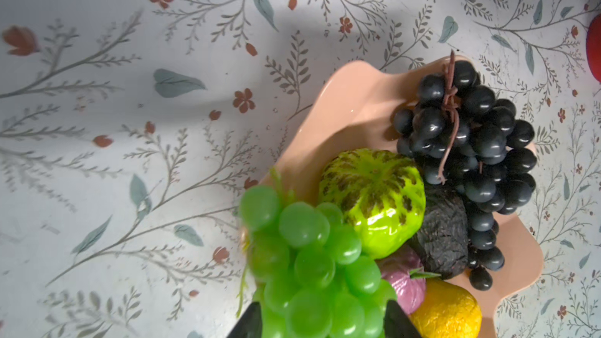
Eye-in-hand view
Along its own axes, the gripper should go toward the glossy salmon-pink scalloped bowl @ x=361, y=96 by 0.03 m right and 0.05 m up.
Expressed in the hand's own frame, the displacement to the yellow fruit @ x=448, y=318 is 0.09 m right, 0.09 m down and 0.06 m forward.
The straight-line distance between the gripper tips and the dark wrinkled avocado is 0.13 m.
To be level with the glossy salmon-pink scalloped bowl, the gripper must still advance 0.12 m.
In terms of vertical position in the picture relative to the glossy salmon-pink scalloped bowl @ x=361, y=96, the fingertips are further down.
